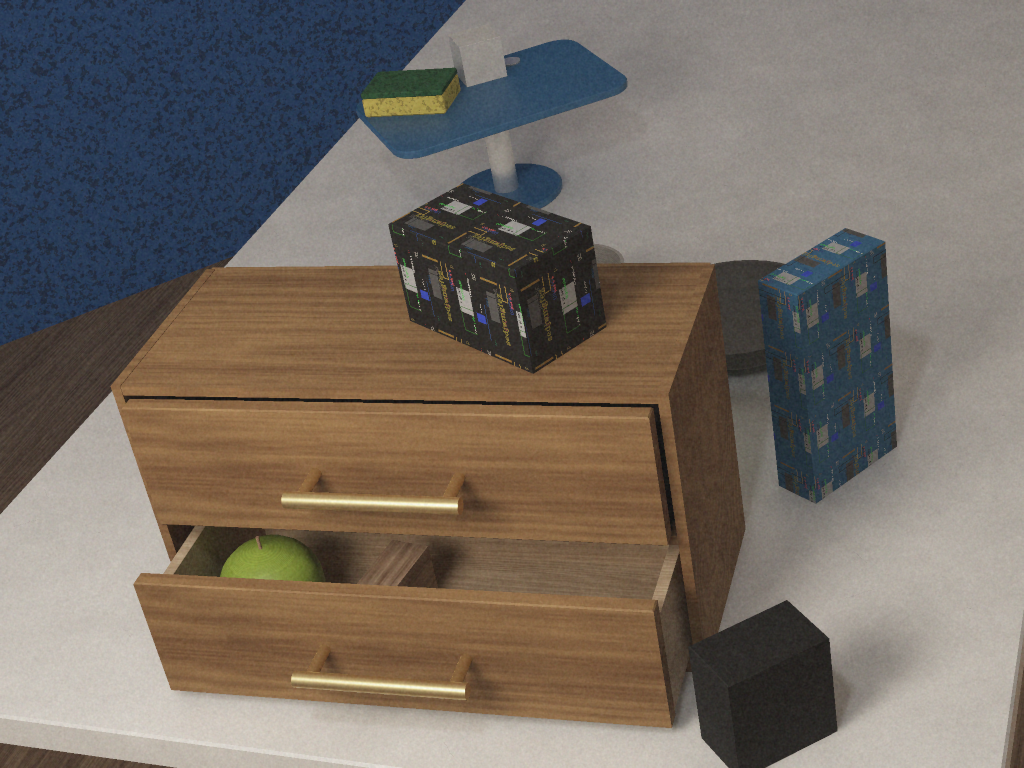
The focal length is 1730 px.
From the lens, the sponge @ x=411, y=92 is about 1.7 m away.
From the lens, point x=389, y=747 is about 1.1 m away.
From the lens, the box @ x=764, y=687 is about 1.0 m away.
